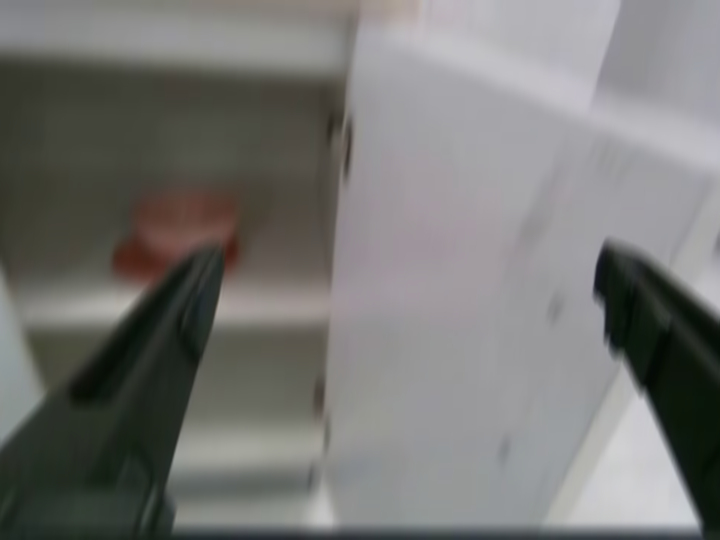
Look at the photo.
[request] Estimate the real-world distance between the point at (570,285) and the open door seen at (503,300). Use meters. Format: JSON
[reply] {"answer_m": 0.051}
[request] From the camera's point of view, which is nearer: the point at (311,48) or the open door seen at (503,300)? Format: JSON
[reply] {"answer": "open door seen at (503,300)"}
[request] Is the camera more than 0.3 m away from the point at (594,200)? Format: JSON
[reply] {"answer": false}
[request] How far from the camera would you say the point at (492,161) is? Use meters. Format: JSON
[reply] {"answer_m": 0.241}
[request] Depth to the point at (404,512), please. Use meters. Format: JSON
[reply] {"answer_m": 0.418}
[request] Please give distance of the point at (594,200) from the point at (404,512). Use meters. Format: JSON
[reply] {"answer_m": 0.338}
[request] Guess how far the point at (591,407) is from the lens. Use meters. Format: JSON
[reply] {"answer_m": 0.193}
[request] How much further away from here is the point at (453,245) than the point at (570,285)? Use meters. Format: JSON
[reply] {"answer_m": 0.092}
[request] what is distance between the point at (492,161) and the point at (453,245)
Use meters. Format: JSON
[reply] {"answer_m": 0.063}
